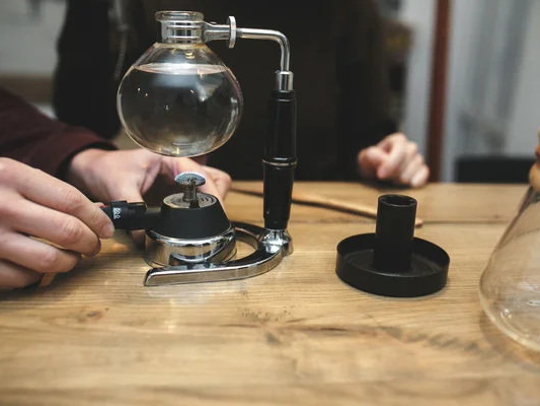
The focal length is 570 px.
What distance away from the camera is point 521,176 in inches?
54.2

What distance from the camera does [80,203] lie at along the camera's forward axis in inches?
22.2

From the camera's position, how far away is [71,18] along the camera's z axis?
124 centimetres

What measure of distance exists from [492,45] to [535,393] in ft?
6.56

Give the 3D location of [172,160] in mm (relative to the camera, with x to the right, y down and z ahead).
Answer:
(-129, -56, 762)

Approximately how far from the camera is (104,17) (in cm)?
124

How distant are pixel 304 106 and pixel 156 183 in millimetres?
530

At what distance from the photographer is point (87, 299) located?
55 cm

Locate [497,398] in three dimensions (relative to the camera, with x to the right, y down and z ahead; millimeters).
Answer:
(169, 144, 420)

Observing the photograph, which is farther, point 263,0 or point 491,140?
point 491,140

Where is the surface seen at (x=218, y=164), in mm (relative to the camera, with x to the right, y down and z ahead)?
(-112, -82, 1240)

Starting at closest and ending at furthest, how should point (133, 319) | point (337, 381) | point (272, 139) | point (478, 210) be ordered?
point (337, 381), point (133, 319), point (272, 139), point (478, 210)

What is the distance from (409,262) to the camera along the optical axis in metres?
0.62

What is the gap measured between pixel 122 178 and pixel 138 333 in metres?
0.28

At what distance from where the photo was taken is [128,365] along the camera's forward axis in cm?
45

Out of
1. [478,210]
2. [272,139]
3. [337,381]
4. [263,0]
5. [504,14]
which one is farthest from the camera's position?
[504,14]

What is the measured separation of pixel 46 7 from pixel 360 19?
68.1 inches

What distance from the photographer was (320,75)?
1.22 m

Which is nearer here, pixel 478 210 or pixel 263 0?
pixel 478 210

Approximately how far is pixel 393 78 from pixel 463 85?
0.30m

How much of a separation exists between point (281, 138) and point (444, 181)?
1.98m

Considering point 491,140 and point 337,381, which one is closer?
point 337,381

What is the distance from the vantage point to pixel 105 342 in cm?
48
